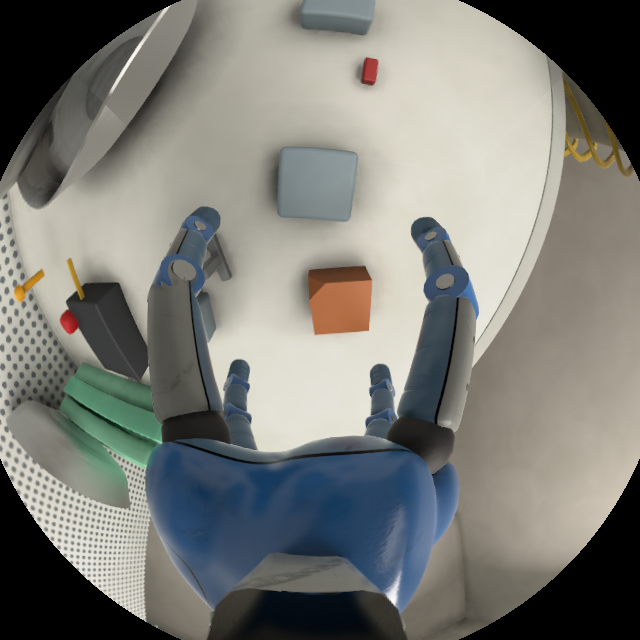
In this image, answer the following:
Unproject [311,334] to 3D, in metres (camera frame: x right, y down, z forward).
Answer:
(-0.009, 0.016, 0.229)

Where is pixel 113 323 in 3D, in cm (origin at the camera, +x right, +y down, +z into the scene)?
(-25.4, 0.4, 16.9)

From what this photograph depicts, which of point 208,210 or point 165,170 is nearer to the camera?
point 208,210

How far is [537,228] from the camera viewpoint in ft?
0.43

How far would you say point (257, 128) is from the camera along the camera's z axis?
104mm

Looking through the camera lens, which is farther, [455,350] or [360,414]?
[360,414]

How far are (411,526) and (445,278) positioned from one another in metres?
0.07

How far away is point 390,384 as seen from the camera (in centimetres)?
15.6

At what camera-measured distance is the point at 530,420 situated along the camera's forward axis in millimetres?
769

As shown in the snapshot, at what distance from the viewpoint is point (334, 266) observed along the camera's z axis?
17.9cm

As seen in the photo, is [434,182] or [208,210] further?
[434,182]

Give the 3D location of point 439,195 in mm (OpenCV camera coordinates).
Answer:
(100, -104, 135)

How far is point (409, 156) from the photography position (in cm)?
11.7

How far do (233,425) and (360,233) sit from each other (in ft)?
0.55

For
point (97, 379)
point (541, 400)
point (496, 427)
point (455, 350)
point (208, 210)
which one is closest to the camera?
point (455, 350)

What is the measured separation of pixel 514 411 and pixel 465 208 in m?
1.67

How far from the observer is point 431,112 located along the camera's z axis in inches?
3.50

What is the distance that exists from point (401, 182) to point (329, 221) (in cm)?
6.8

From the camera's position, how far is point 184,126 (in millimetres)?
91

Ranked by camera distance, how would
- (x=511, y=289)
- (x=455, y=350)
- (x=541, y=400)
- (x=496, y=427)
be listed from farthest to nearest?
(x=496, y=427) > (x=541, y=400) > (x=511, y=289) > (x=455, y=350)

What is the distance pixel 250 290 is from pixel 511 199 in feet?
0.93

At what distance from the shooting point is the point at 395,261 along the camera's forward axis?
0.576 ft

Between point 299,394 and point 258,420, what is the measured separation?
0.466ft
